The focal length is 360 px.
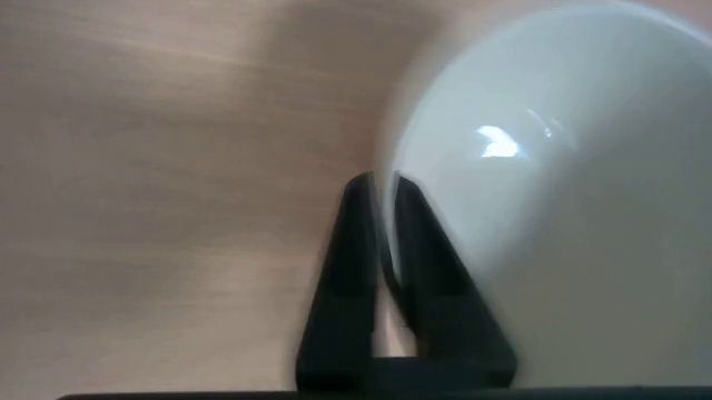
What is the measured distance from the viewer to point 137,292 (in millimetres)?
154

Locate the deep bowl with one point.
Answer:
[557,211]

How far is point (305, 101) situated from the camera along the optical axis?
185 mm

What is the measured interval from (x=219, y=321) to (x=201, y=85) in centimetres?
11.1

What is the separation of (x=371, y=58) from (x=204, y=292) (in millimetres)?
142

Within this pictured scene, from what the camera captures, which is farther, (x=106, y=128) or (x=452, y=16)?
(x=452, y=16)

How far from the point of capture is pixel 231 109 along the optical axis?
0.578ft

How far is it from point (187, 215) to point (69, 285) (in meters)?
0.053

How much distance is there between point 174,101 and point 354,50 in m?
0.092

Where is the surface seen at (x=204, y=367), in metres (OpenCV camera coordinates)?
(-0.068, 0.074, 0.164)

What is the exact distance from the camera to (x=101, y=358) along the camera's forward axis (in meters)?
0.151

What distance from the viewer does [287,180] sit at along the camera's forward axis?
0.594 feet

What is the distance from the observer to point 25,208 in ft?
0.481

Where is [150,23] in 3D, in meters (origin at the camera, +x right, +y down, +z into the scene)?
(-0.095, -0.085, 0.167)

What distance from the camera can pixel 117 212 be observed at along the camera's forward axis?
155 mm

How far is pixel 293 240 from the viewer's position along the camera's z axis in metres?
0.178

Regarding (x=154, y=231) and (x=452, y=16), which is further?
(x=452, y=16)
